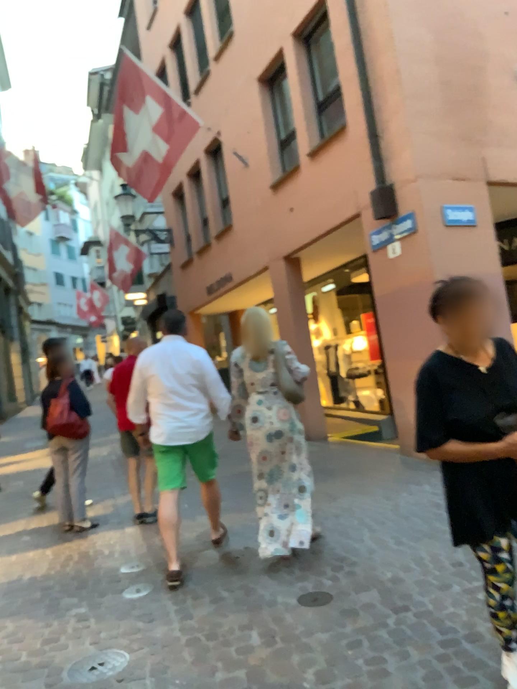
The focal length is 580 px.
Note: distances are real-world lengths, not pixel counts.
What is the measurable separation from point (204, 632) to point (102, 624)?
631 millimetres

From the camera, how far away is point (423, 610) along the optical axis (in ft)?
9.27

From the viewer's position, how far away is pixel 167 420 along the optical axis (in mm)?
3932

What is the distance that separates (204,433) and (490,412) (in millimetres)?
2322

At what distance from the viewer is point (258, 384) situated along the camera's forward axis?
3912 mm

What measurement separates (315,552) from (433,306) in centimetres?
232

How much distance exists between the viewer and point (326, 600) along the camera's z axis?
310cm

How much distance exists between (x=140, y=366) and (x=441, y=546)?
2301mm

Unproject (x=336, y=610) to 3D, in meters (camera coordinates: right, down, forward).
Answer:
(0.41, 1.40, 2.96)

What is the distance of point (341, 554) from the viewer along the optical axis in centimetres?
370

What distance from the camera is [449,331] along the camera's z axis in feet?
6.66

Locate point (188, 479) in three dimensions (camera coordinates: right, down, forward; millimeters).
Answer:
(-489, 1010, 4117)

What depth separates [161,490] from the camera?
12.8ft

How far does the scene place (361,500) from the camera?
4.78 meters

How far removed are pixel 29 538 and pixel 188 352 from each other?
2.30m

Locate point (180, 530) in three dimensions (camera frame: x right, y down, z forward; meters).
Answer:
(-0.61, 1.54, 4.61)

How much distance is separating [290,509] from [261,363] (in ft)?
3.18

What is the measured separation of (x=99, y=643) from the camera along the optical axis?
2955mm
